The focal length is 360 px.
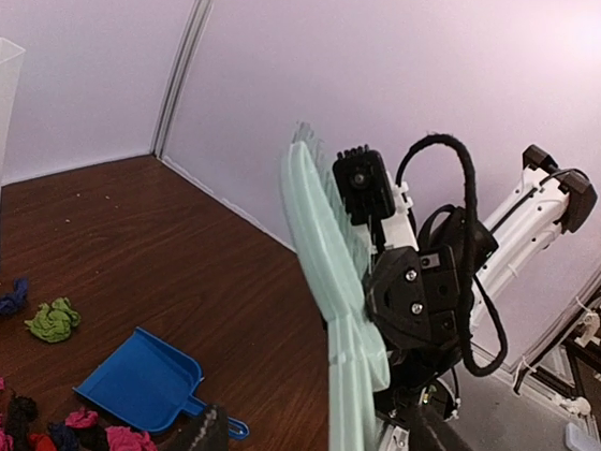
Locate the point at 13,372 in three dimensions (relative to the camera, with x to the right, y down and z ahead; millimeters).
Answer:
(-317, 157, 289)

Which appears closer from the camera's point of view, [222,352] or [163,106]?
[222,352]

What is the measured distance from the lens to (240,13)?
2.335ft

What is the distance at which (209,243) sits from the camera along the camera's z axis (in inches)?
25.27

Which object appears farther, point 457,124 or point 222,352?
point 457,124

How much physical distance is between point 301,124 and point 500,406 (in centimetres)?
67.3

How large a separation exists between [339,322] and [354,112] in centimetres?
60.8

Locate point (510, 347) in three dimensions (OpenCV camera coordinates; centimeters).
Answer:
(42.8, 24.8, 62.5)

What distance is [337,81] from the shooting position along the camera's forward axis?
660 mm

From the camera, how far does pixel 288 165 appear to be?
0.419 ft

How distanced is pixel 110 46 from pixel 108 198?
0.311 m

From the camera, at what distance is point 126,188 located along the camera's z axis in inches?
26.81

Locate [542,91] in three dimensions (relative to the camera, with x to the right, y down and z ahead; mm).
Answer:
(411, -233, 495)

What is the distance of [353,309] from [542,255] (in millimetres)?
610

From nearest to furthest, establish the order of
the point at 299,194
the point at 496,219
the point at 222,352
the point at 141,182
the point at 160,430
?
the point at 299,194 < the point at 160,430 < the point at 496,219 < the point at 222,352 < the point at 141,182

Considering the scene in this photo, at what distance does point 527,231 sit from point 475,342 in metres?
0.434

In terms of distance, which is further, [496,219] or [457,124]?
[457,124]

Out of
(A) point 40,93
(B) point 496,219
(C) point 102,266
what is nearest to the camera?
(B) point 496,219

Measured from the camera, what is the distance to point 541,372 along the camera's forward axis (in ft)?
2.243

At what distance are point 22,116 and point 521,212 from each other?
31.46 inches

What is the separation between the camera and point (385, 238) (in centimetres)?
24.8

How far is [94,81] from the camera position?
62.3 centimetres

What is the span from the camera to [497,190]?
576 millimetres
